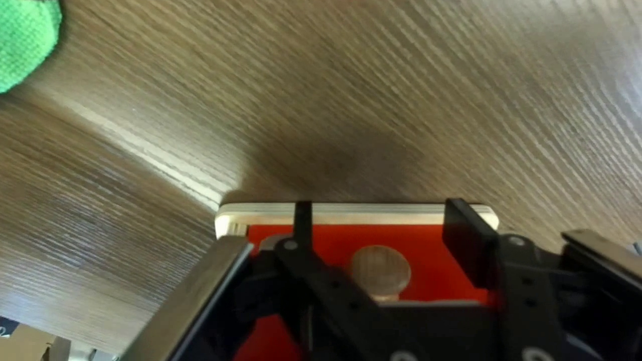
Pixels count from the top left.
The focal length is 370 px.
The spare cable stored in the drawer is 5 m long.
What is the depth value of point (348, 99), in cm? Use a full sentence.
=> Point (348, 99) appears at a camera distance of 16.8 cm.
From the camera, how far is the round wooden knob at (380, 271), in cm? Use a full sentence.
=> The camera sees the round wooden knob at (380, 271) at a depth of 16.8 cm.
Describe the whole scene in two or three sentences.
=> A wrist or gripper camera looks down at a brown wood-grain surface, with dark gripper fingers reaching in from the bottom. Between and behind the fingers is a red panel with a pale wooden edge and a round wooden piece on it. Part of a green fabric-like item shows in the top left corner.
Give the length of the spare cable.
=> 5 m
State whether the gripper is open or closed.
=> Open
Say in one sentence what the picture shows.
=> A black gripper is positioned over a red, wood-edged object with a round wooden piece on a brown wood-grain surface.
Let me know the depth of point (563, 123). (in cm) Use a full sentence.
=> Point (563, 123) appears at a camera distance of 17.7 cm.
